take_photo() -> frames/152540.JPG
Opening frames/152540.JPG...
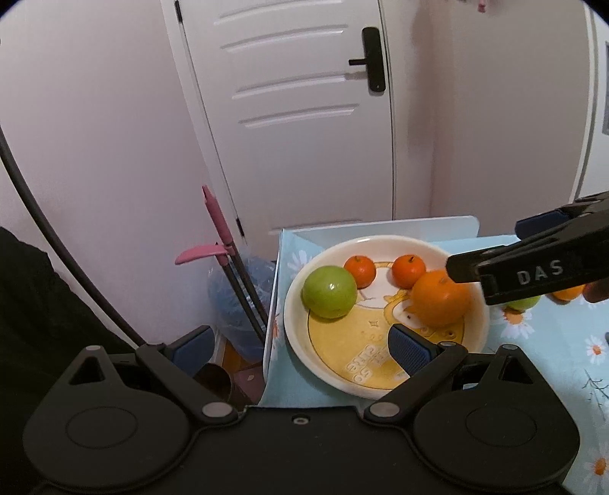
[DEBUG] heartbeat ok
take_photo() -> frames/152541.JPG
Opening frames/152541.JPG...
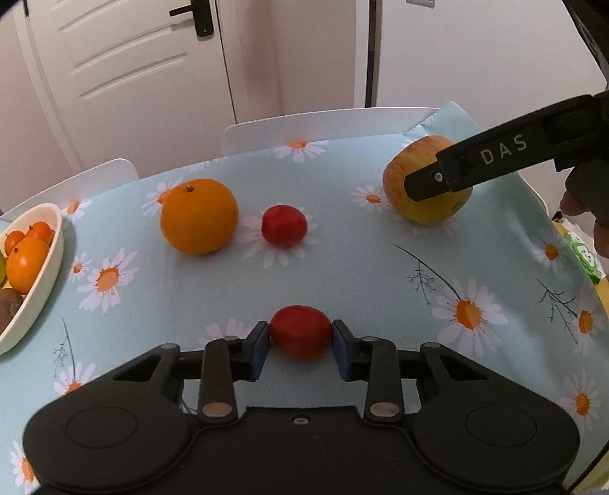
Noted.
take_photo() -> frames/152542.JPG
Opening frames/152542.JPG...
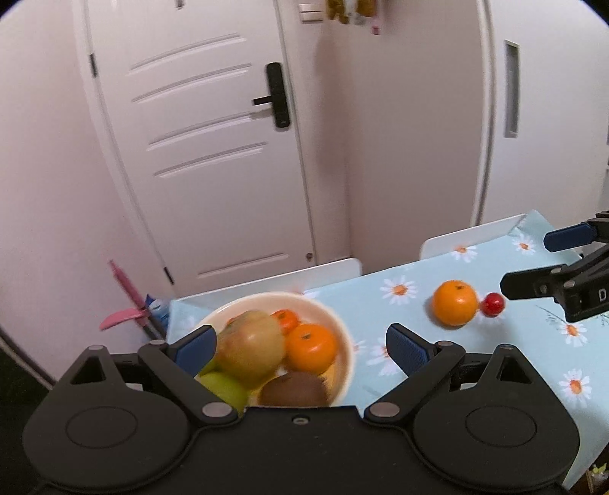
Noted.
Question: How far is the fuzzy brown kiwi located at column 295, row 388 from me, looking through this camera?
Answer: It's about 0.241 m away.

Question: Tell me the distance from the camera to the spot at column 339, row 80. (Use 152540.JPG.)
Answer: Looks like 0.921 m.

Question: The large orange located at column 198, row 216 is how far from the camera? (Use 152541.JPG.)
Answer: The depth is 0.178 m.

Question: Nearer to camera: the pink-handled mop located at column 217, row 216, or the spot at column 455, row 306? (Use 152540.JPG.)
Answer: Closer: the spot at column 455, row 306

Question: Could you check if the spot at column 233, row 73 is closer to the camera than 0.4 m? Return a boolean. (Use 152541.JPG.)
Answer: False

